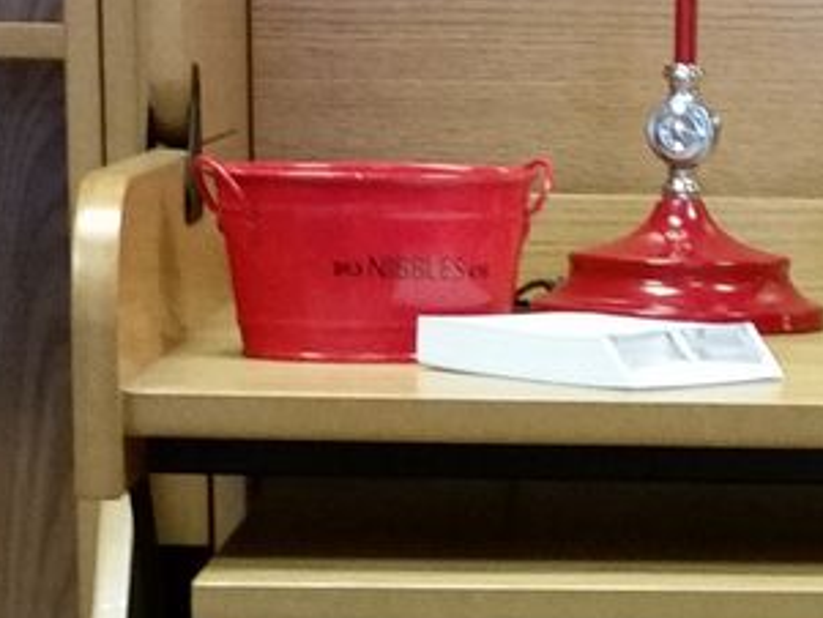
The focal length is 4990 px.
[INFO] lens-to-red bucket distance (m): 2.1
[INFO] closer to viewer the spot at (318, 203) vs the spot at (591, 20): spot at (318, 203)
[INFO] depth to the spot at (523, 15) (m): 2.5
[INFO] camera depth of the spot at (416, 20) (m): 2.5
